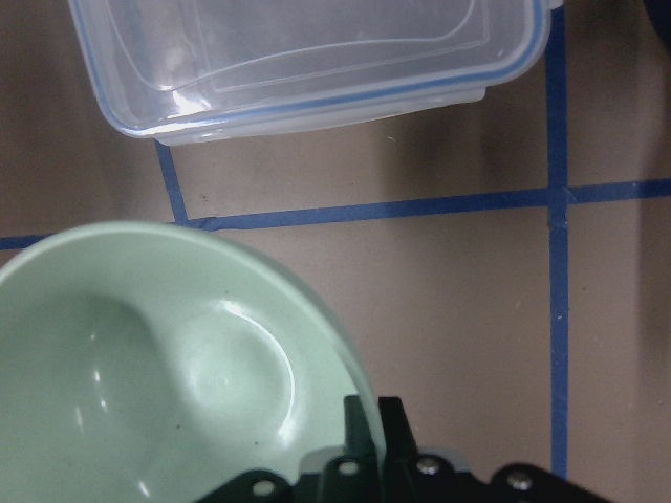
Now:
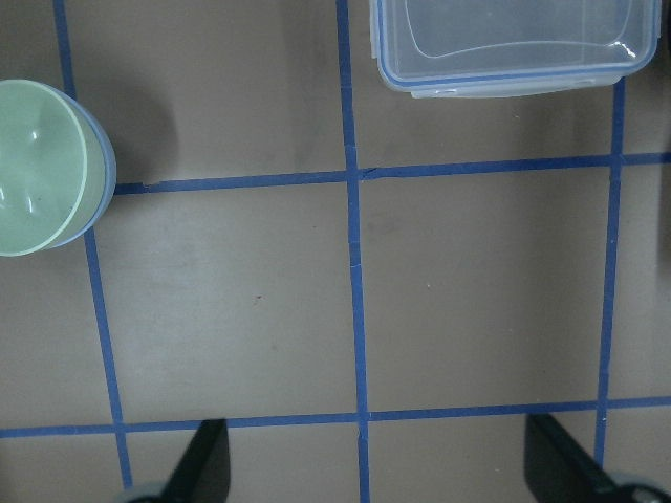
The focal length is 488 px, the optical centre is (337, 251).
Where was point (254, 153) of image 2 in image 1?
[71, 205]
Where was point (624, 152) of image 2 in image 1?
[571, 183]
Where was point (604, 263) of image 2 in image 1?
[548, 346]
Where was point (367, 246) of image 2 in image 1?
hidden
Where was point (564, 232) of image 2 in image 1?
[481, 302]
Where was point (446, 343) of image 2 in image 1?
hidden
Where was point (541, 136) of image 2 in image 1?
[431, 165]
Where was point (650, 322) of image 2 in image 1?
[629, 429]
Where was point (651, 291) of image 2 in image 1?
[629, 388]
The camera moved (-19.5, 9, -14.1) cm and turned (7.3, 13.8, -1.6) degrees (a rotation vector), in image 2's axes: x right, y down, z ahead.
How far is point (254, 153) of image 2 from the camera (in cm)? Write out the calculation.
Match in image 1: (71, 205)
Lens distortion: small
Corrected for the turn = (71, 205) rotated by (-7.3, -13.8, 1.6) degrees = (-105, 254)
Disparity in x = -105 - 254 = -359 px
Pixels from centre = -105 - 337 = -442 px
Depth = (focal length * move right - pixels from centre * move ahead) / disparity = (488 * (-19.5) - (-442) * (-14.1)) / (-359) = (-9516 - 6232.2) / (-359) = -15748.2 / (-359) = 43.9 cm
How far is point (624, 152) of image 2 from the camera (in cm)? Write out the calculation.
Match in image 1: (571, 183)
Lens distortion: small
Corrected for the turn = (571, 183) rotated by (-7.3, -13.8, 1.6) degrees = (438, 253)
Disparity in x = 438 - 624 = -186 px
Pixels from centre = 438 - 337 = 101 px
Depth = (focal length * move right - pixels from centre * move ahead) / disparity = (488 * (-19.5) - 101 * (-14.1)) / (-186) = (-9516 - (-1424.1)) / (-186) = -8091.9 / (-186) = 43.5 cm
